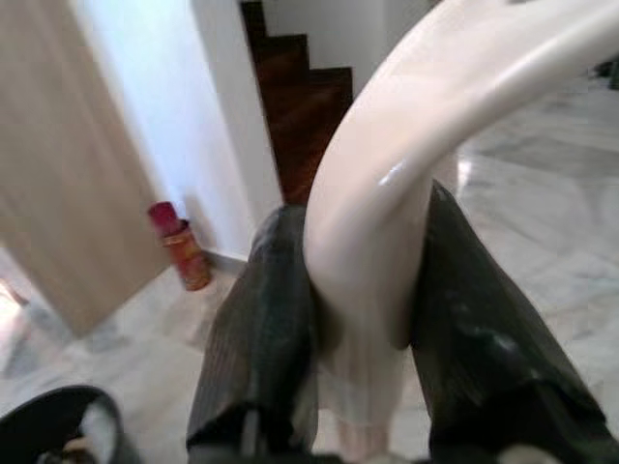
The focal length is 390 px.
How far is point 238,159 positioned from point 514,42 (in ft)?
3.248

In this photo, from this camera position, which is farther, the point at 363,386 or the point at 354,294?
the point at 363,386

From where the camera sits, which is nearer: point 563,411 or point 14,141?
point 563,411

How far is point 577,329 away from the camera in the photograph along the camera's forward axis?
93.7 centimetres

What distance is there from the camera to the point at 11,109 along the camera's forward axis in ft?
3.066

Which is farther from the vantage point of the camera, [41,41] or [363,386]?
[41,41]

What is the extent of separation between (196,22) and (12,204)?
2.107 feet

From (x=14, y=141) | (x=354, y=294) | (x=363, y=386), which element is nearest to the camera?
(x=354, y=294)

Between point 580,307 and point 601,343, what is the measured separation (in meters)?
0.104

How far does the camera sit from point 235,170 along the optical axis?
1.045m

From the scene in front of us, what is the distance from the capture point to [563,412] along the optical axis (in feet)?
0.247

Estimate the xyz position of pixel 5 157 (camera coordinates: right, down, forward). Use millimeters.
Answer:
(-735, -166, 941)

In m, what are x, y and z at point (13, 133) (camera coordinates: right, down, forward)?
(-0.720, -0.223, 0.946)

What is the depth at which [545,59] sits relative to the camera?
0.238 feet

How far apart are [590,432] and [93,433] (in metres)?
0.926

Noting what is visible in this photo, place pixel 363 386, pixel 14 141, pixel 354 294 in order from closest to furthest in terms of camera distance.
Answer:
pixel 354 294 → pixel 363 386 → pixel 14 141

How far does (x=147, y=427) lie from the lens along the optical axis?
91.8 cm

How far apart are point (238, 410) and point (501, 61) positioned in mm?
90

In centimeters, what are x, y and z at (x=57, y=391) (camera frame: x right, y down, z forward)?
(-52.5, 34.4, 80.9)

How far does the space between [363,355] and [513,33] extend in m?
0.069

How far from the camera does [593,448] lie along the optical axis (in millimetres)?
71

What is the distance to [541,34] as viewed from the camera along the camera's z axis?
7.2 cm

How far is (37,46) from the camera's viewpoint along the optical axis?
0.960 m
